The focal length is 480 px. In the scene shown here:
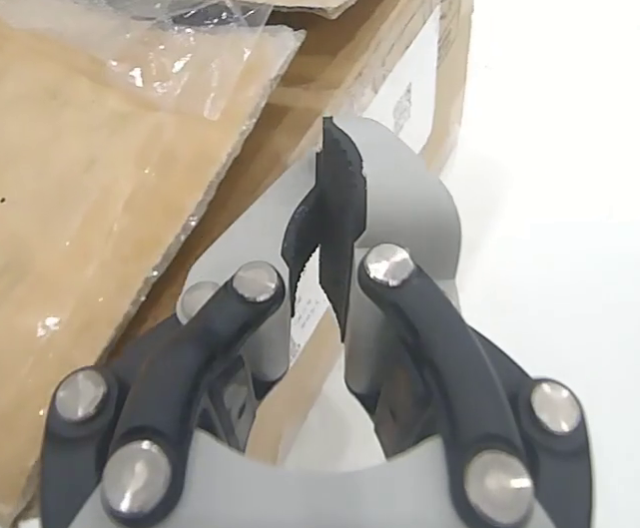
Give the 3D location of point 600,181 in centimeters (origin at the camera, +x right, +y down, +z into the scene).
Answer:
(16.5, -4.6, 27.3)

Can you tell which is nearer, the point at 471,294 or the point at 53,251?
the point at 53,251

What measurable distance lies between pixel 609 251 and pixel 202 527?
260 mm

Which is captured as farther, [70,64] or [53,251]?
[70,64]

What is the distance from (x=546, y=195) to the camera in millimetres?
276

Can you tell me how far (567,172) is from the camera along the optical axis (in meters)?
0.278

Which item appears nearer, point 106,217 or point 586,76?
point 106,217

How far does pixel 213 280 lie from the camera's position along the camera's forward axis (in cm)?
9.3

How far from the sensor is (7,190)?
0.423 ft

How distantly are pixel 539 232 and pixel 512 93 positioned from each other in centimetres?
10.3

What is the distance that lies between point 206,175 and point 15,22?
0.106m

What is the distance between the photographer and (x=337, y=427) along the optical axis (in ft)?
0.827

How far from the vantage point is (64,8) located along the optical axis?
14.5 cm

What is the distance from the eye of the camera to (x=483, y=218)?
10.95 inches

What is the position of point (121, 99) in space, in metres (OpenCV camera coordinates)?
(-0.058, -0.046, 0.131)

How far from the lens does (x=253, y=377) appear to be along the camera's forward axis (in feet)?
0.303

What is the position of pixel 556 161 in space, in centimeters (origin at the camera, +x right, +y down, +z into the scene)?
(14.4, -6.0, 28.2)

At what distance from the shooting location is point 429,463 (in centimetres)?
6.9

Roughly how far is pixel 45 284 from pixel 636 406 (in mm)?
248

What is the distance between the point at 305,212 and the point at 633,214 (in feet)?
0.780

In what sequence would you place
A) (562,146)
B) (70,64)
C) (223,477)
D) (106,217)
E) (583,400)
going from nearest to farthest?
(223,477) → (106,217) → (70,64) → (583,400) → (562,146)

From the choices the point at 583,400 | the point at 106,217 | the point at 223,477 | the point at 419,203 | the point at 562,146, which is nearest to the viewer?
the point at 223,477

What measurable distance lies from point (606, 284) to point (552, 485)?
21.9cm
